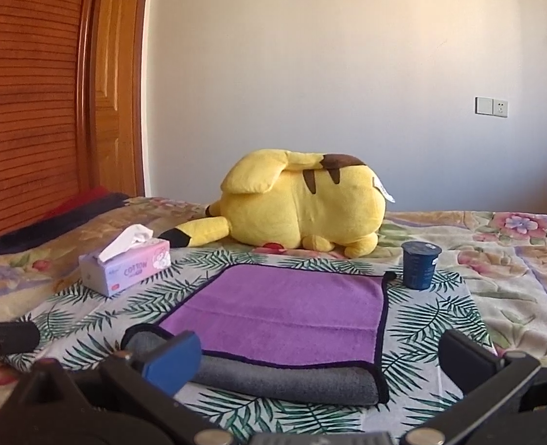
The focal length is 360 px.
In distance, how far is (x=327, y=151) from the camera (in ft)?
5.787

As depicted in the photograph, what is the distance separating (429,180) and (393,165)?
19.6 cm

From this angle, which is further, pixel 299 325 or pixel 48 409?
pixel 299 325

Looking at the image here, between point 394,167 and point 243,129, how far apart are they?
80.7cm

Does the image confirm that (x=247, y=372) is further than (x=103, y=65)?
No

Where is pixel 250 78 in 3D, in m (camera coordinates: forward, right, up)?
(1.791, -0.135, 0.755)

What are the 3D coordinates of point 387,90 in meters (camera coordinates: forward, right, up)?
(1.593, 0.529, 0.646)

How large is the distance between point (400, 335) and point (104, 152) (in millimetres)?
1793

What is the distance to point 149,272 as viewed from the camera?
608mm

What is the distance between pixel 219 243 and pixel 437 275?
1.530 ft

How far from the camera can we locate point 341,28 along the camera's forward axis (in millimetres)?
1582

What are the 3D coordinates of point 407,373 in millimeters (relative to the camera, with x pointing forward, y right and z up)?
(345, 142, -162)

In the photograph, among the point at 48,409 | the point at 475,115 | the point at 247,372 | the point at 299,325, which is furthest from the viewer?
the point at 475,115

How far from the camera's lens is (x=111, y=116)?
176.2cm

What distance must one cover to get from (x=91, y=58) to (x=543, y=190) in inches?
79.44

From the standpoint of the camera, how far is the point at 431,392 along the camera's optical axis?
308 mm

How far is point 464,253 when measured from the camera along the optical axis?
718 millimetres

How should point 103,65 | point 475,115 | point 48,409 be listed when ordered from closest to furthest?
1. point 48,409
2. point 475,115
3. point 103,65

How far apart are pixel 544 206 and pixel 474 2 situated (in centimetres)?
110.0

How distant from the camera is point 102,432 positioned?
0.053 metres

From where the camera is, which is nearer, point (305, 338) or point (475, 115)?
point (305, 338)

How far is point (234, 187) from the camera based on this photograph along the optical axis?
78.5cm

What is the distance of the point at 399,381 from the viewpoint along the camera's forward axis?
1.092 feet
